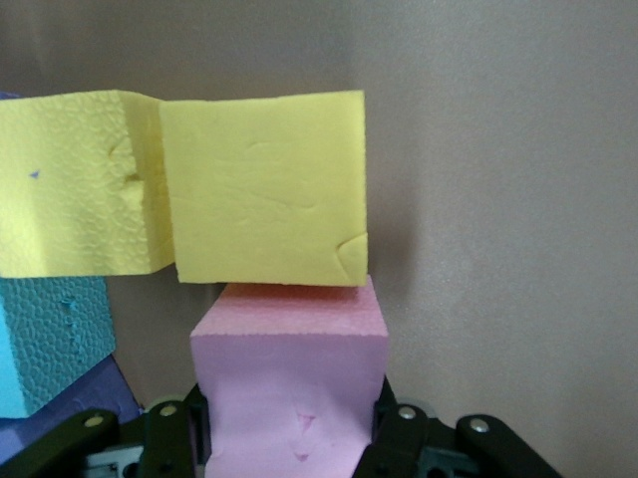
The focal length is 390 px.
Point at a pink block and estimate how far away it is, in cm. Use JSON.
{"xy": [291, 358], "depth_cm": 11.7}
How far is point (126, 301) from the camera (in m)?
0.199
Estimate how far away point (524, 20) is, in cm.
15.3
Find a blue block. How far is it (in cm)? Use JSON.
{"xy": [101, 388], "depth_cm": 19.5}
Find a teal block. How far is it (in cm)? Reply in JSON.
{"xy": [56, 326], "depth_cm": 16.6}
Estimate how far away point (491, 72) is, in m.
0.158
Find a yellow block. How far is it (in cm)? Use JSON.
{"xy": [266, 173], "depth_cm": 11.5}
